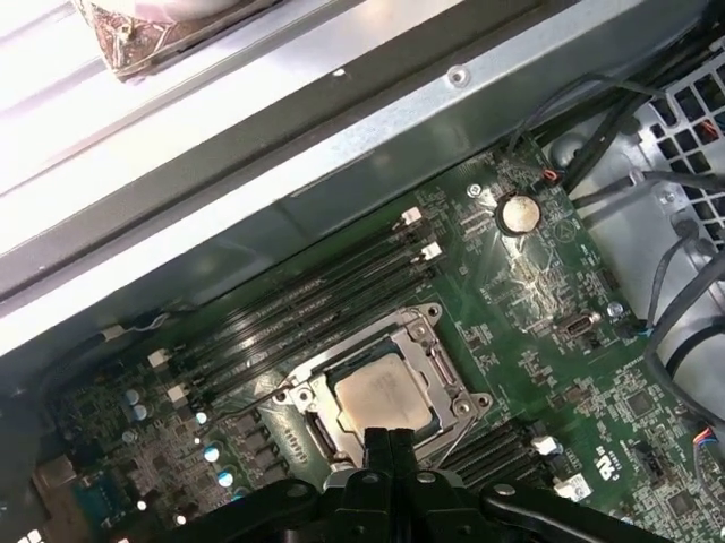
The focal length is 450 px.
What's the camera depth reading for the spot at 271,330? Answer in cm. -> 24.1 cm
Estimate how far from the lens the spot at 688,106 is. Answer in cm. -> 22.2 cm
the depth at the spot at 179,57? Answer in cm. -> 27.1 cm
Is the spot at 511,338 less than 56 cm away from where the picture was taken? Yes or no? -> yes
i need the depth for the spot at 270,475
Answer in cm. -> 23.6 cm
